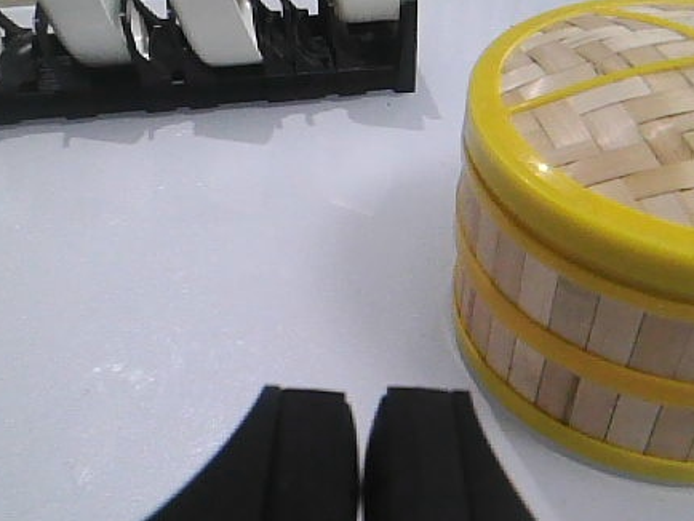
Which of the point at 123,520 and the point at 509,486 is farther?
the point at 123,520

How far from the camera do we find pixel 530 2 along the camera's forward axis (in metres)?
0.777

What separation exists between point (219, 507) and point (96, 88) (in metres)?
0.581

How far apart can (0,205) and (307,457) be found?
50.8 cm

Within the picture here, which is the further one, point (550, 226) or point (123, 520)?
point (123, 520)

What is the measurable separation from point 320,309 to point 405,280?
5.7 cm

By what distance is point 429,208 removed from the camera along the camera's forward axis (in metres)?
0.535

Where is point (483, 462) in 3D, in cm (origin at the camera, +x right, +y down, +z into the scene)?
(1.7, 2.5, 9.7)

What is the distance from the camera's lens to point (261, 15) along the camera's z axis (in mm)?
682

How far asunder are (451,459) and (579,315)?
242 millimetres

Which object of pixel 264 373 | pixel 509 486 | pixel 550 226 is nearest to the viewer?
pixel 509 486

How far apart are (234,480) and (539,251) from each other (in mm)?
251

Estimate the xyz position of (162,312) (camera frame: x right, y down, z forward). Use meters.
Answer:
(-0.109, 0.031, 0.464)

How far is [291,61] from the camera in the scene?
639mm

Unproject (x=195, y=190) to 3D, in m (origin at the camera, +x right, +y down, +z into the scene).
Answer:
(-0.106, -0.049, 0.554)

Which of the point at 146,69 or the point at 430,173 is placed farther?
the point at 146,69

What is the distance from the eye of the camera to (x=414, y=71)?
640 mm

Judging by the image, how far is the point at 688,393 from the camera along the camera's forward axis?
322 mm

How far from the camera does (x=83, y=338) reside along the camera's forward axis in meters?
0.450

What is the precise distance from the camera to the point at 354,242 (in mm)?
509

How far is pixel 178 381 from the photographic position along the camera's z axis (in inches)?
16.72

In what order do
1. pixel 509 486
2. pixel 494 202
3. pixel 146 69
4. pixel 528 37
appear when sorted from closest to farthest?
pixel 509 486 → pixel 494 202 → pixel 528 37 → pixel 146 69

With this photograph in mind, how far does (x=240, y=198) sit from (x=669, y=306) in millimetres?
325
